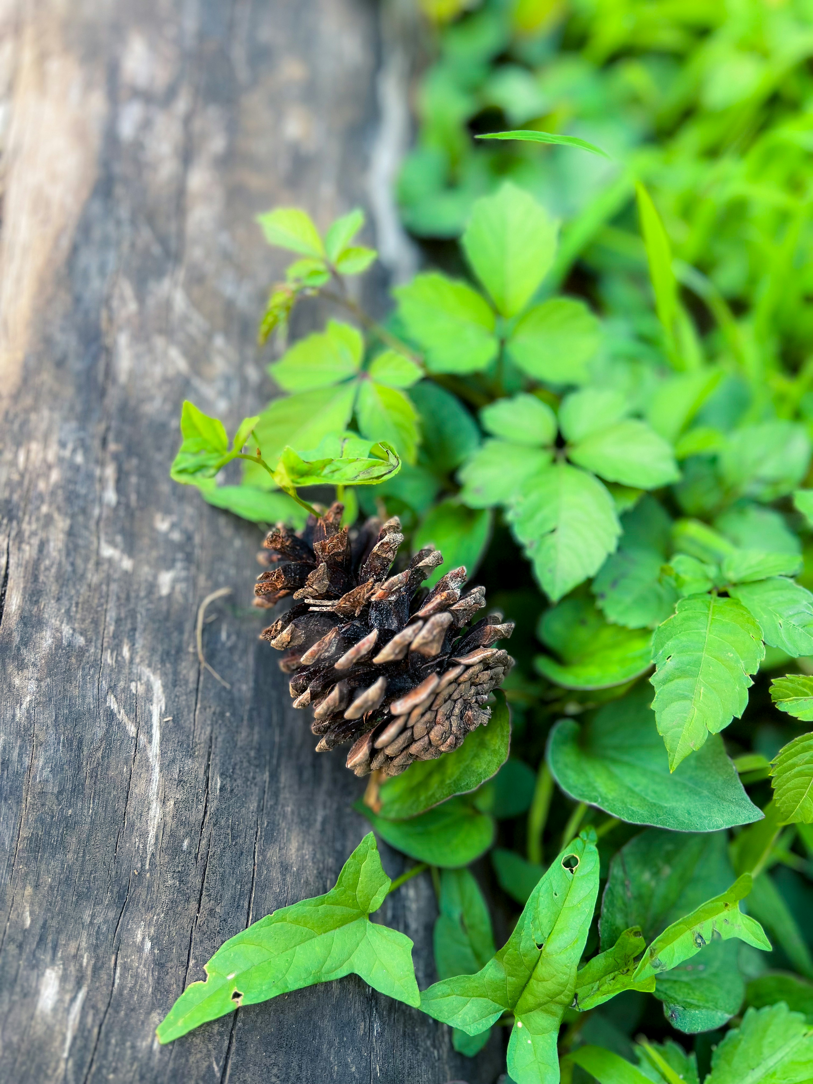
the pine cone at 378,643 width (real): 2.4 in
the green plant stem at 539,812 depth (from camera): 9.0 in
